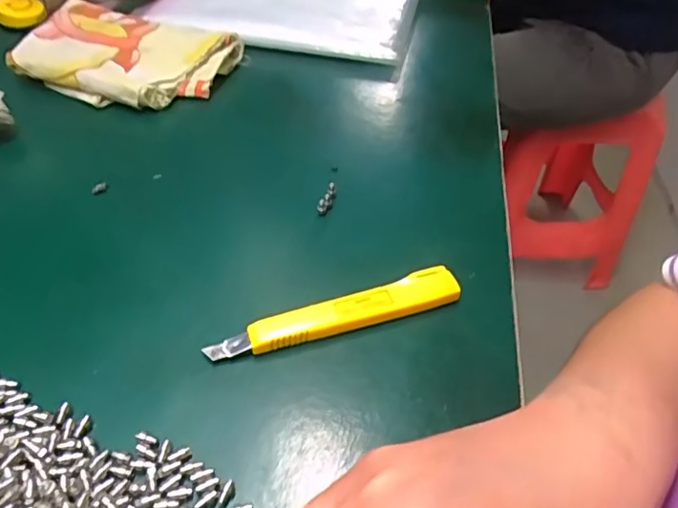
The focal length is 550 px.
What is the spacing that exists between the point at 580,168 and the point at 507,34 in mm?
670

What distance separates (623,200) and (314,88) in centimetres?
94.3

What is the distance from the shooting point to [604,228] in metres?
1.202

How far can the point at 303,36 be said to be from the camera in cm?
50.6

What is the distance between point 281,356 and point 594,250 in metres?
1.125

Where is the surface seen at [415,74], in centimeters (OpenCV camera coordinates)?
(6.6, -15.5, 47.6)

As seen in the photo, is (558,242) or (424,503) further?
(558,242)

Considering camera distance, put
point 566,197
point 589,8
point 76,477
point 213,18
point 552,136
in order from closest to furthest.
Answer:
point 76,477 → point 213,18 → point 589,8 → point 552,136 → point 566,197

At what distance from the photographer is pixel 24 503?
0.218 metres

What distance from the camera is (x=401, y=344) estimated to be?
11.02 inches

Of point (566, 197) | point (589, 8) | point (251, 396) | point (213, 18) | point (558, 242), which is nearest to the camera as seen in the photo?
point (251, 396)

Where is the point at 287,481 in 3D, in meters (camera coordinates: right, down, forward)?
(-0.022, 0.096, 0.233)

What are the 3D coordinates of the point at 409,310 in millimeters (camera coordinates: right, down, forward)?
(37, 30, 291)

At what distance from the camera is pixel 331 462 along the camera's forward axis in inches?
9.39

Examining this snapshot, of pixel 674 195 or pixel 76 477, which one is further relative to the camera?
pixel 674 195

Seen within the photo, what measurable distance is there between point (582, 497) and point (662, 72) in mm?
990

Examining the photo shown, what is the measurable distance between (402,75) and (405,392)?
0.305 metres

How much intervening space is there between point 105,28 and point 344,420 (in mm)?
401

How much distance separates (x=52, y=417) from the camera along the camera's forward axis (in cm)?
24.8

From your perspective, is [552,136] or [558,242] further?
[558,242]

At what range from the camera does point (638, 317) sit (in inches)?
11.83

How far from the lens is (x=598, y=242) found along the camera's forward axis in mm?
1217

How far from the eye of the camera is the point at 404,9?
53.4cm
